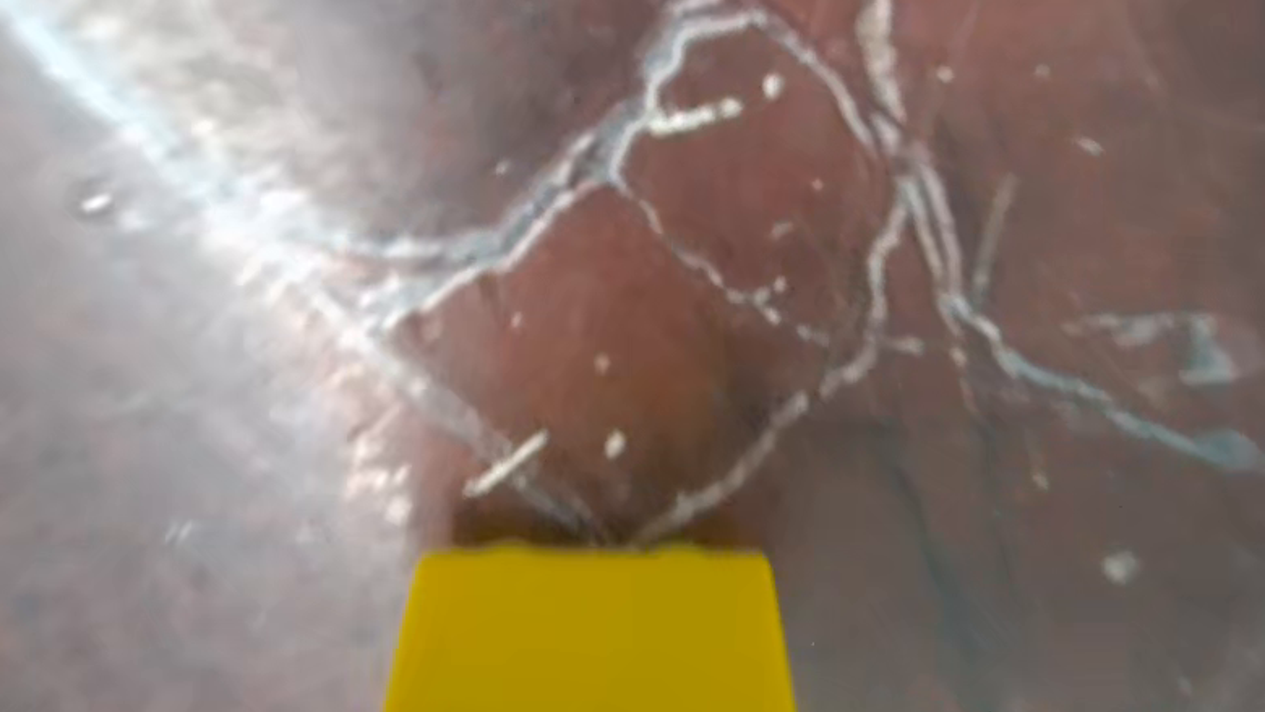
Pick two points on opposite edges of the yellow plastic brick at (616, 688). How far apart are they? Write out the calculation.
Actual span ≈ 3.2 cm
Opposite edges: (389, 683), (791, 692)
Span in the image = sqrt((791 - 389)^2 + (692 - 683)^2) = 402 px
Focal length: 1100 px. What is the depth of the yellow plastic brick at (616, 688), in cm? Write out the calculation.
Depth = focal length * actual span / span in the image = 1100 * 3.2 / 402 = 8.8 cm
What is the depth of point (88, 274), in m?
0.095
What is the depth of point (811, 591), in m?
0.106
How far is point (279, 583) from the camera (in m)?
0.107
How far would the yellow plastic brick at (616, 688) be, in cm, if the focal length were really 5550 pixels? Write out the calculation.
Depth = focal length * actual span / span in the image = 5550 * 3.2 / 402 = 44.2 cm
